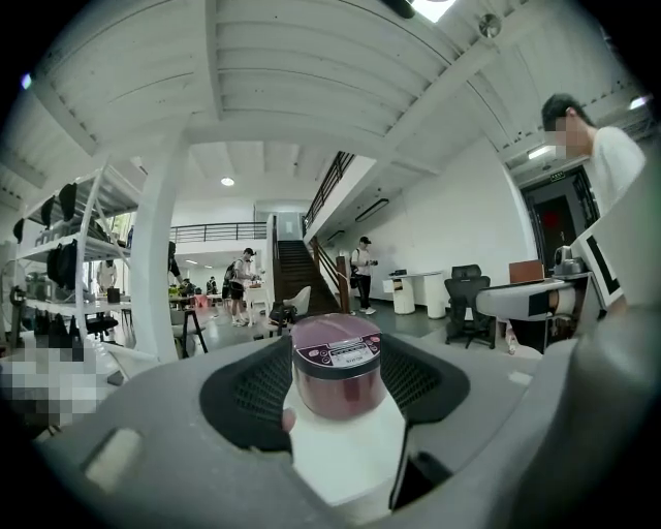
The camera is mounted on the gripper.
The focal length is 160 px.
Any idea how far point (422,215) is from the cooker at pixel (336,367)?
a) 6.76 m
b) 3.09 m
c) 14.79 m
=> b
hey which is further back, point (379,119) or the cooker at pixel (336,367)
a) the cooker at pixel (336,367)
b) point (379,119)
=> b
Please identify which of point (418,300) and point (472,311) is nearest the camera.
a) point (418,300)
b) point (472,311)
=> b
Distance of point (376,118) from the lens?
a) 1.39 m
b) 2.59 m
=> a
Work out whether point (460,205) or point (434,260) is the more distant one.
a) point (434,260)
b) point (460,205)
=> a
